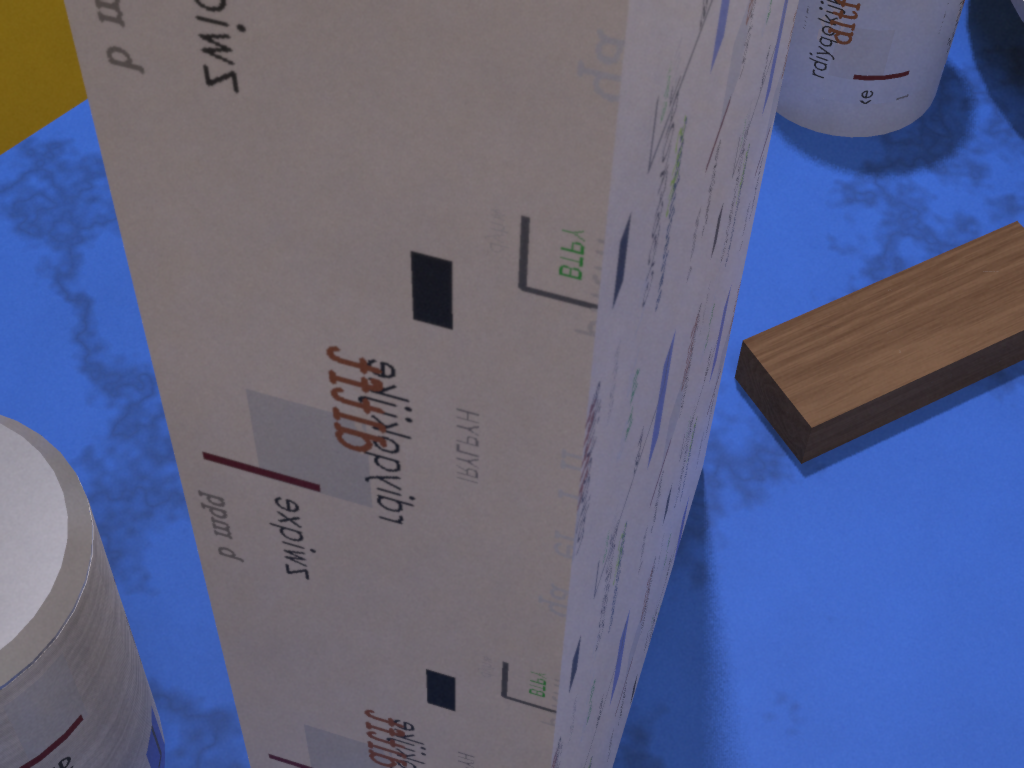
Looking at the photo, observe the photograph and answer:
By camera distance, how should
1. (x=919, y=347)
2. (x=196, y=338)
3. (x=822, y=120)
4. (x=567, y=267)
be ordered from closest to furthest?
(x=567, y=267)
(x=196, y=338)
(x=919, y=347)
(x=822, y=120)

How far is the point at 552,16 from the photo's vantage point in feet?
0.429

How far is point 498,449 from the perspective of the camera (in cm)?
18.0

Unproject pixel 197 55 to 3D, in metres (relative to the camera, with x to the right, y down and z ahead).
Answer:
(-0.028, -0.029, 0.147)

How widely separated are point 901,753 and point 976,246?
161 mm

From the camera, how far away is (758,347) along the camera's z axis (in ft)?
1.566

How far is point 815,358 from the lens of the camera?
1.560 feet

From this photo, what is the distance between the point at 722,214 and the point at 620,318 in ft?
0.371

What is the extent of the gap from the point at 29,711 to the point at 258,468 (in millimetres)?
151

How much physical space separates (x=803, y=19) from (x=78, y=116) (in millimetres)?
237

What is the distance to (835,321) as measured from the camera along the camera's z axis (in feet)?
1.587

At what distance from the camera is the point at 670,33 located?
156 millimetres

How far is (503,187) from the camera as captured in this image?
0.148 metres

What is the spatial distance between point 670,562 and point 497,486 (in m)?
0.254

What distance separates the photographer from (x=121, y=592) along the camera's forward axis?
0.445 metres

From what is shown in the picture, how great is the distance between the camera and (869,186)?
541 millimetres

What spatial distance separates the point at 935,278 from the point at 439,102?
0.376m

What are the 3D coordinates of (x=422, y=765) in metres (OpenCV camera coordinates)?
(-0.014, 0.058, 0.253)

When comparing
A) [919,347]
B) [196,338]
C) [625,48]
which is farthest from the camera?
[919,347]

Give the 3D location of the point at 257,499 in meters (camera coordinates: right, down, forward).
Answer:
(-0.031, 0.014, 0.205)

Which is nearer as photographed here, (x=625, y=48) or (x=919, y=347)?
(x=625, y=48)

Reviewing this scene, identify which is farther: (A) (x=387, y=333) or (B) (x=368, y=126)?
(A) (x=387, y=333)

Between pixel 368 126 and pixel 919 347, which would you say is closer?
pixel 368 126
